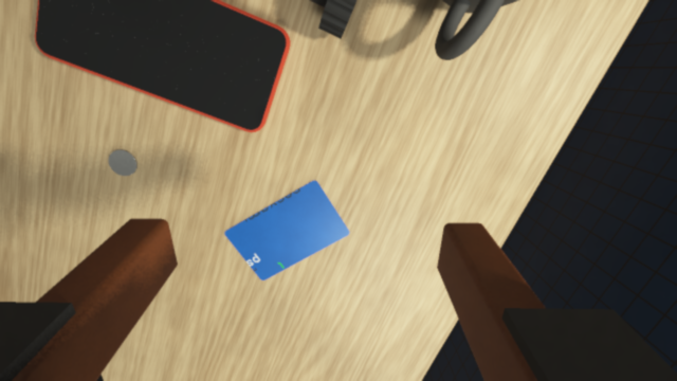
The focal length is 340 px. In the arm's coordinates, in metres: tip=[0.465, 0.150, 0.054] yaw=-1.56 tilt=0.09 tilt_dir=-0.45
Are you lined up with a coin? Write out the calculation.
Coin: at (123, 162)
Where the gripper would land: (316, 149)
Error right in the image ≈ -0.139 m
Error up in the image ≈ -0.009 m
Image right, in the arm's axes = (cos(yaw), sin(yaw)) = (cos(-1.56), sin(-1.56)) = (0.011, -1.000)
Image up, in the arm's axes = (-sin(yaw), cos(yaw)) = (1.000, 0.011)
Move = error right × image right + error up × image up = -0.139 × (0.011, -1.000) + (-0.009) × (1.000, 0.011) = (-0.011, 0.139) m
New position = tip + move = (0.465, 0.150) + (-0.011, 0.139) = (0.454, 0.289) m
Length of the move = √((-0.011)² + 0.139²) = 0.139 m
Lined up (within 0.02 m)? 0.139 ≥ 0.02, so no
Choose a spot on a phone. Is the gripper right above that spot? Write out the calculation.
Phone: at (172, 52)
Where the gripper would land: (316, 149)
Error right in the image ≈ -0.090 m
Error up in the image ≈ 0.064 m
Image right, in the arm's axes = (cos(yaw), sin(yaw)) = (cos(-1.56), sin(-1.56)) = (0.011, -1.000)
Image up, in the arm's axes = (-sin(yaw), cos(yaw)) = (1.000, 0.011)
Move = error right × image right + error up × image up = -0.090 × (0.011, -1.000) + 0.064 × (1.000, 0.011) = (0.063, 0.091) m
New position = tip + move = (0.465, 0.150) + (0.063, 0.091) = (0.528, 0.241) m
Length of the move = √(0.063² + 0.091²) = 0.111 m
Lined up (within 0.02 m)? 0.111 ≥ 0.02, so no
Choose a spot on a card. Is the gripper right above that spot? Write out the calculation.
Card: at (288, 231)
Where the gripper would land: (316, 149)
Error right in the image ≈ -0.023 m
Error up in the image ≈ -0.067 m
Image right, in the arm's axes = (cos(yaw), sin(yaw)) = (cos(-1.56), sin(-1.56)) = (0.011, -1.000)
Image up, in the arm's axes = (-sin(yaw), cos(yaw)) = (1.000, 0.011)
Move = error right × image right + error up × image up = -0.023 × (0.011, -1.000) + (-0.067) × (1.000, 0.011) = (-0.067, 0.022) m
New position = tip + move = (0.465, 0.150) + (-0.067, 0.022) = (0.398, 0.172) m
Length of the move = √((-0.067)² + 0.022²) = 0.071 m
Lined up (within 0.02 m)? 0.071 ≥ 0.02, so no
